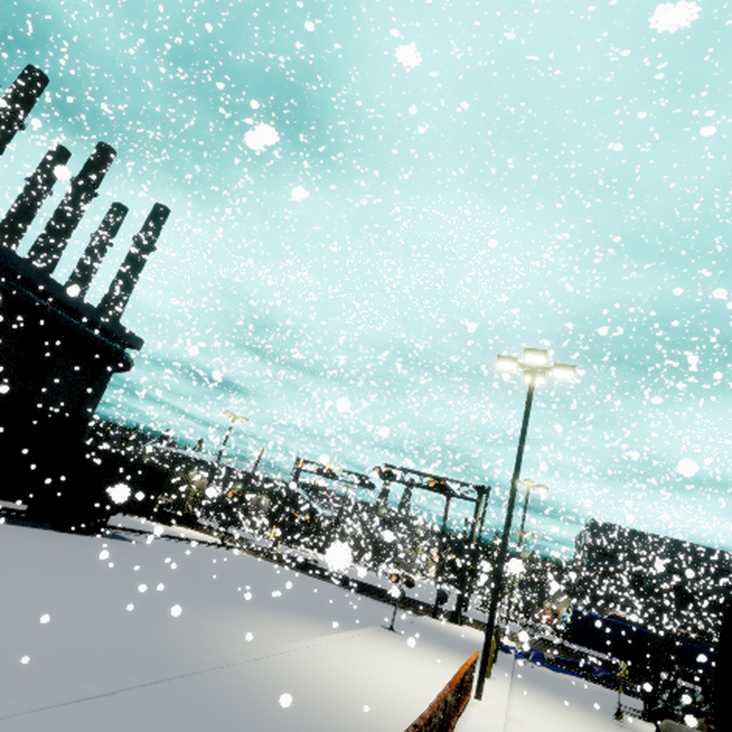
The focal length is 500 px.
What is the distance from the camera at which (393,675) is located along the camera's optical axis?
13.3 metres

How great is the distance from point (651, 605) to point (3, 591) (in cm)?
7371

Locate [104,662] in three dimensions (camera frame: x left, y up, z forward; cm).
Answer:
(455, -515, 862)

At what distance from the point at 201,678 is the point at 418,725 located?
4411mm

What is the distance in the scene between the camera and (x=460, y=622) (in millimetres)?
32282

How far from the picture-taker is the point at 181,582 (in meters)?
18.3

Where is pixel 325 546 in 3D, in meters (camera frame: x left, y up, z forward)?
(6.50, -27.94, 77.73)

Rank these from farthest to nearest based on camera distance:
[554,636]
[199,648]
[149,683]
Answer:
1. [554,636]
2. [199,648]
3. [149,683]

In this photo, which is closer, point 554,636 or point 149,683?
point 149,683

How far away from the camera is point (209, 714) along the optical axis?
23.8ft

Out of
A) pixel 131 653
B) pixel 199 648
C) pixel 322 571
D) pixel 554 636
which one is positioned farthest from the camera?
pixel 554 636

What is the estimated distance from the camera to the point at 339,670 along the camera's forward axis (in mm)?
11995

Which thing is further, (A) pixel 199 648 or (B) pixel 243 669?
(A) pixel 199 648

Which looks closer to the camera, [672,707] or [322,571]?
[672,707]

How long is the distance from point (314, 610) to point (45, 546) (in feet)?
35.7

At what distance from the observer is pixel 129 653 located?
945cm

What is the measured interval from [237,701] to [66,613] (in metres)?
5.04

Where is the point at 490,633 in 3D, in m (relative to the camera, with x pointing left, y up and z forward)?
(-3.39, -7.39, 14.08)

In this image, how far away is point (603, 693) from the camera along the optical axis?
23.3 meters

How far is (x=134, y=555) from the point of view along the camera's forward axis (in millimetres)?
20850

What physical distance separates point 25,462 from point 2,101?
16000 millimetres

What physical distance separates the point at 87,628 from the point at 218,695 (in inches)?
151

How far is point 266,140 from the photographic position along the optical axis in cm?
285
